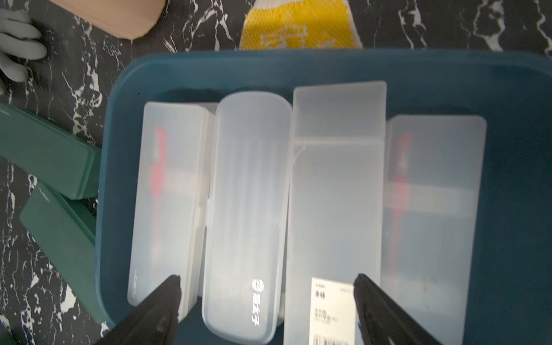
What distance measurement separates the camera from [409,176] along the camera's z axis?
0.542 feet

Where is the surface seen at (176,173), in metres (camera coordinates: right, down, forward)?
(-0.089, -0.001, 0.189)

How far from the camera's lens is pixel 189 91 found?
20.1cm

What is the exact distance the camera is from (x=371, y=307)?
0.082 metres

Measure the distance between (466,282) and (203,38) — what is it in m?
0.354

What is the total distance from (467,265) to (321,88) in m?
0.178

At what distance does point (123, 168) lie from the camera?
0.191m

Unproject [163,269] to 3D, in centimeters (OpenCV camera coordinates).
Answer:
(-10.4, 8.8, 19.2)

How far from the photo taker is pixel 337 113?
0.153m

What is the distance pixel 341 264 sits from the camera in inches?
5.99

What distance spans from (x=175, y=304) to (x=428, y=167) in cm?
20.1

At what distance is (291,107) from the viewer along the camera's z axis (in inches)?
6.81

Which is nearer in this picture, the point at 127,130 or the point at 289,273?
the point at 289,273

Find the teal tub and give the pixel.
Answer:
[513,208]

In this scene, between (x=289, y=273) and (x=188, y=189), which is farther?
(x=188, y=189)

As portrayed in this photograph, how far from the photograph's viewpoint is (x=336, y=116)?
15.4cm

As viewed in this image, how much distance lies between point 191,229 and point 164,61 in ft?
0.476
